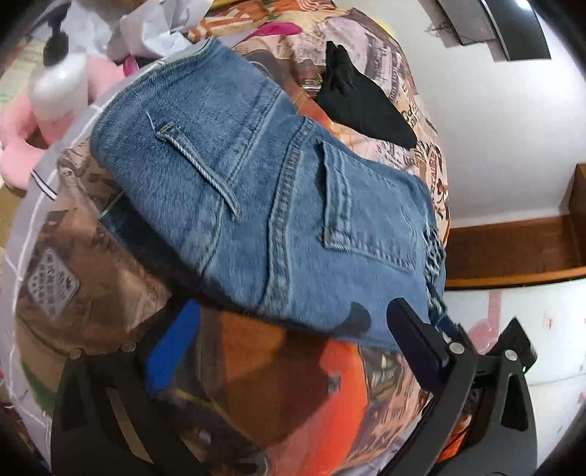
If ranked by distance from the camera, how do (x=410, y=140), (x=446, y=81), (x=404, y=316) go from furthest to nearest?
1. (x=446, y=81)
2. (x=410, y=140)
3. (x=404, y=316)

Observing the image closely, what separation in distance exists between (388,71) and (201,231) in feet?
2.364

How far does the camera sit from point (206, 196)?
0.091 meters

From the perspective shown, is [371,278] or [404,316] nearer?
[404,316]

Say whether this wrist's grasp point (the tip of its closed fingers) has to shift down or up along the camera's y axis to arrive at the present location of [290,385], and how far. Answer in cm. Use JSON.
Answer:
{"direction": "down", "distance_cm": 3.8}

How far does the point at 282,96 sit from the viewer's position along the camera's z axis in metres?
0.156

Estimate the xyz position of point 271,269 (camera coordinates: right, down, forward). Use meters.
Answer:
(-0.010, 0.015, 0.103)

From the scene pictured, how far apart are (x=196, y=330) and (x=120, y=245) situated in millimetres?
58

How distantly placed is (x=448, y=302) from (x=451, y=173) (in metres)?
1.183

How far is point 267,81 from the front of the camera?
14.5 cm

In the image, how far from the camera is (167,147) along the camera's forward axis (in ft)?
0.262

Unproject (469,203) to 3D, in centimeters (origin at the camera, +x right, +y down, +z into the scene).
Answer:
(187.1, -35.1, 183.8)

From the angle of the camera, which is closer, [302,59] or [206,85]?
[206,85]

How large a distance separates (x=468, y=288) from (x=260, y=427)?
1764mm

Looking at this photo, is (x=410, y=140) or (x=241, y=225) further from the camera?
(x=410, y=140)

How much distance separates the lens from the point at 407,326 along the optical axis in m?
0.080

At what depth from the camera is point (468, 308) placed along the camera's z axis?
1149mm

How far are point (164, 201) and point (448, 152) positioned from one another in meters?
2.110

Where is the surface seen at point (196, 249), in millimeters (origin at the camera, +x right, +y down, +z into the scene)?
(-40, 6, 85)

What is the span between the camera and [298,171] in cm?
14.3

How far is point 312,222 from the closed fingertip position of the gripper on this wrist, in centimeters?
4.5

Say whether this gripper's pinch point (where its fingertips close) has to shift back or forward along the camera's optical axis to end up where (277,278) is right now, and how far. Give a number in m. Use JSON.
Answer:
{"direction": "back", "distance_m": 0.028}

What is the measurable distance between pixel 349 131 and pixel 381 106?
19.2cm

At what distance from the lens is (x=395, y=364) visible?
0.447 ft

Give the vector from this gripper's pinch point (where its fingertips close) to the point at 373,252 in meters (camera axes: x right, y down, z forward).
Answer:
(0.057, -0.023, 0.023)

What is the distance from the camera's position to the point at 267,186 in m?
0.123

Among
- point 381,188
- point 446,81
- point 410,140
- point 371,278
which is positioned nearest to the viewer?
point 371,278
